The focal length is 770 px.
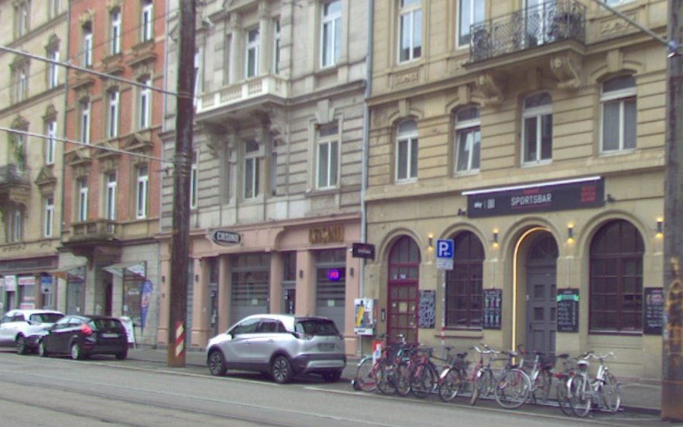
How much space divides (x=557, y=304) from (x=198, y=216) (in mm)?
15338

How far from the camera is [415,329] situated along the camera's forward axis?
21.4 meters

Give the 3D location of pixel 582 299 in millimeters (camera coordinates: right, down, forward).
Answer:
(5582, 1909, 17247)

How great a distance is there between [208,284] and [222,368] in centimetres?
991

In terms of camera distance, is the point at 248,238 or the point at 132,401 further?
the point at 248,238

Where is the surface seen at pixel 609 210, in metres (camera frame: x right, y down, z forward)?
(6.10, -0.09, 17.02)

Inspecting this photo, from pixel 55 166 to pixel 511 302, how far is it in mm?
27267

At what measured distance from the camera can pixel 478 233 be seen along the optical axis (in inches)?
775

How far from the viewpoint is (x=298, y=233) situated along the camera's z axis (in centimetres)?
2510

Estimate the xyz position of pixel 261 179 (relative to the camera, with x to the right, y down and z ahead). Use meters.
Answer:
(-2.64, -1.08, 26.73)

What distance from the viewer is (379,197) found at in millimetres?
22330

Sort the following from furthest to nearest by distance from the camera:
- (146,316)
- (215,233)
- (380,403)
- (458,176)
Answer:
(146,316)
(215,233)
(458,176)
(380,403)

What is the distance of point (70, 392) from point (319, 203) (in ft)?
37.3

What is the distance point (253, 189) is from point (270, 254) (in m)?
2.75

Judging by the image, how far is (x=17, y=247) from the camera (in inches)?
1638

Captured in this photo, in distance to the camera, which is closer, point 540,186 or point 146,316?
point 540,186

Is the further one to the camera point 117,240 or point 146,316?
point 117,240

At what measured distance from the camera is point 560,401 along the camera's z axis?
477 inches

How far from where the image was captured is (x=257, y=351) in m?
18.3

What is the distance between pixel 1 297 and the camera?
4228 centimetres

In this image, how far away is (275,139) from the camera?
85.1 ft

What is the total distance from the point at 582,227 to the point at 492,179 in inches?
116

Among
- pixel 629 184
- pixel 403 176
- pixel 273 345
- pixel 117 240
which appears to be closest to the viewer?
pixel 629 184
